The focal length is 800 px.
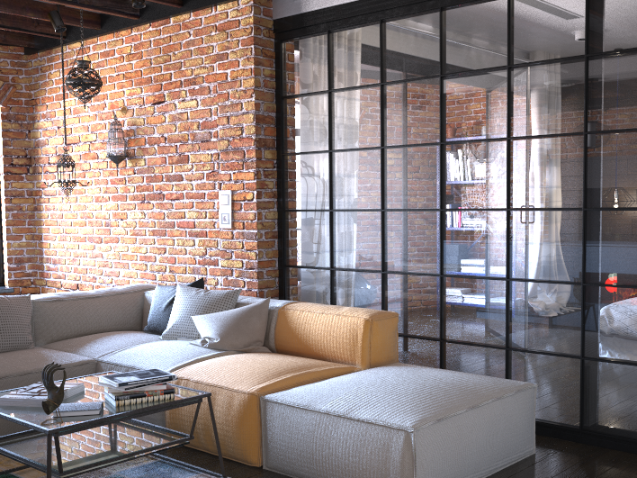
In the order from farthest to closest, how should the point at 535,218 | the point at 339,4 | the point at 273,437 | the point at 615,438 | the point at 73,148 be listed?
the point at 73,148 > the point at 339,4 > the point at 535,218 > the point at 615,438 > the point at 273,437

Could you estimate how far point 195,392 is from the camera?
3.49 metres

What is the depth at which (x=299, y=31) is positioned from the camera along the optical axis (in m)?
5.23

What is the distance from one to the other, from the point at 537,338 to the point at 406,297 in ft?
2.88

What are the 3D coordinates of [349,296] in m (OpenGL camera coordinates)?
(0.20, -0.36, -5.03)

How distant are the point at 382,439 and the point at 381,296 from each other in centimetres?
172

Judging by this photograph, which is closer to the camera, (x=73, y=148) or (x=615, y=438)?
(x=615, y=438)

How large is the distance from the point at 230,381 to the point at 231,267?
5.55 feet

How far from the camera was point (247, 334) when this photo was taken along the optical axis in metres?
4.57

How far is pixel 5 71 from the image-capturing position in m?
7.16

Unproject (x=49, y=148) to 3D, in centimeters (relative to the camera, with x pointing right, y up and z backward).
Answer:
(-233, 78, -706)

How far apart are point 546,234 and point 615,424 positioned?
1.01m

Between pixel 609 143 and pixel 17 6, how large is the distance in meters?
4.26

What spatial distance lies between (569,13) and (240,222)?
250 cm

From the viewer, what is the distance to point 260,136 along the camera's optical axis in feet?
17.4

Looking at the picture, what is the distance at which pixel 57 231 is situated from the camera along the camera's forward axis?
704 cm

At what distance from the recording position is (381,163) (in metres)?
4.80

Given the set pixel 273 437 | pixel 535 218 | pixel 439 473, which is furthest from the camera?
pixel 535 218

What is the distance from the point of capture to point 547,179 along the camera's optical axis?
408 centimetres

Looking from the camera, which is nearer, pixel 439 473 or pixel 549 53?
pixel 439 473

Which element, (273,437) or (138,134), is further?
(138,134)

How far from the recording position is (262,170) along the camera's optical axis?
5.33 metres

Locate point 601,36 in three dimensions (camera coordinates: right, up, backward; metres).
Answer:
(1.37, 0.98, -3.86)
